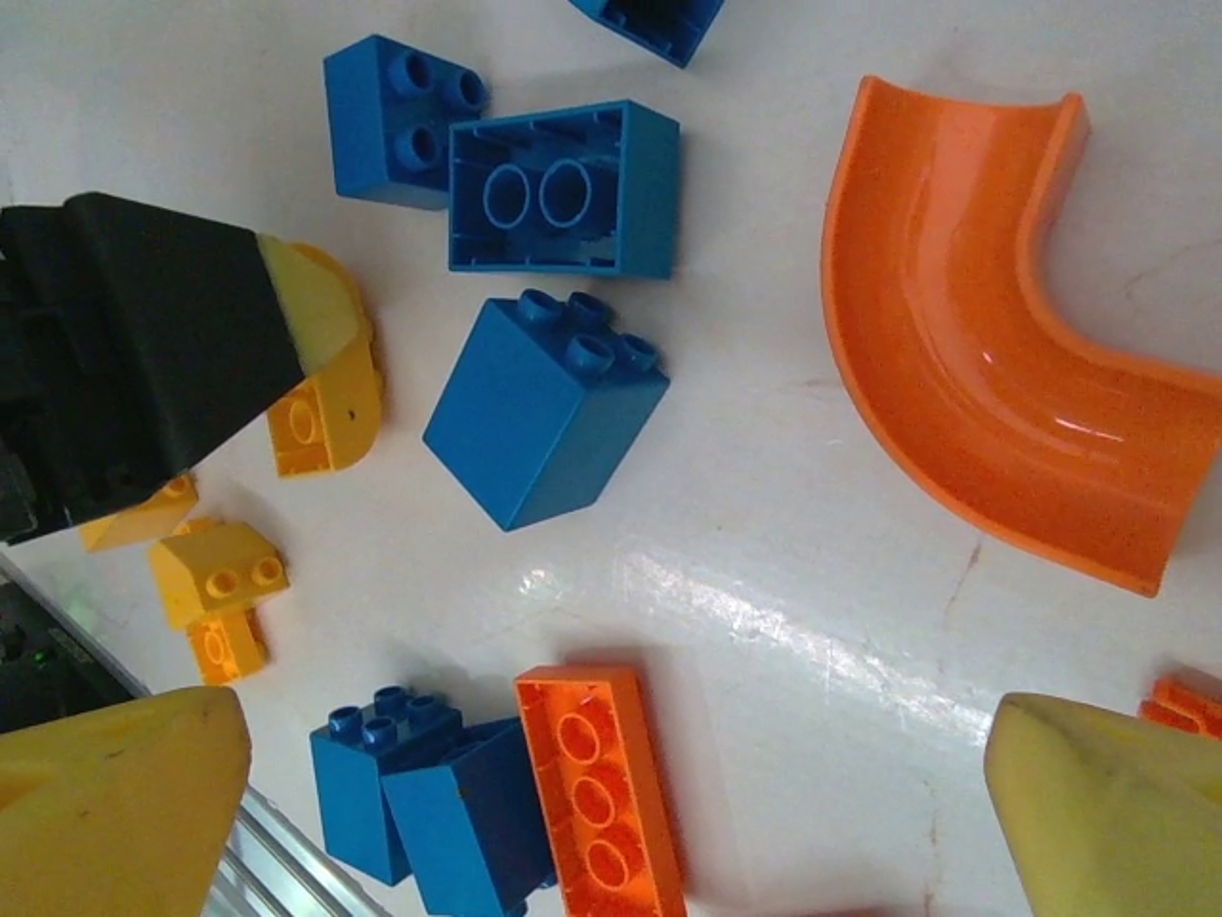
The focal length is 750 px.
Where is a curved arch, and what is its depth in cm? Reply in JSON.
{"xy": [1072, 447], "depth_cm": 11.6}
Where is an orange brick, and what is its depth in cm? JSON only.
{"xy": [583, 711], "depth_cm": 18.0}
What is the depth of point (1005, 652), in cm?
13.4
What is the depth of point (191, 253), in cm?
16.3
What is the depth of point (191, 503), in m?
0.303
